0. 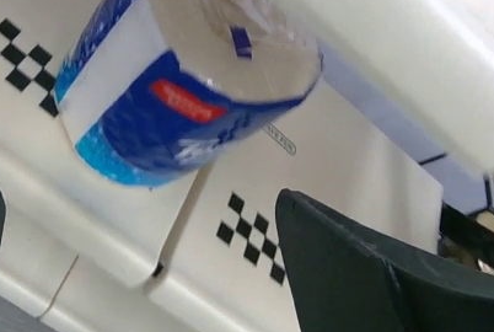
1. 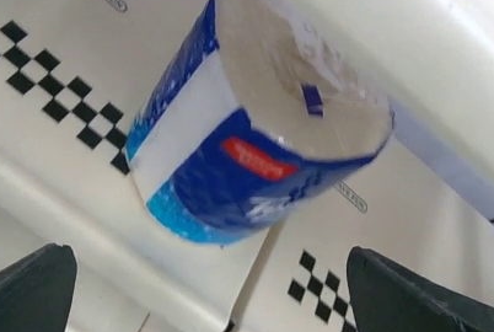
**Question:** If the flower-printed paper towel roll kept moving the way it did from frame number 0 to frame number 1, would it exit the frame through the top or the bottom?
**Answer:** the bottom

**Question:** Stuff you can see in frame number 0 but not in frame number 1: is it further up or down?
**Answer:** down

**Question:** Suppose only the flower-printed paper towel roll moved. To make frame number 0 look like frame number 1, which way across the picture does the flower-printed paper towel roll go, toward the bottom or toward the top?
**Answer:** toward the bottom

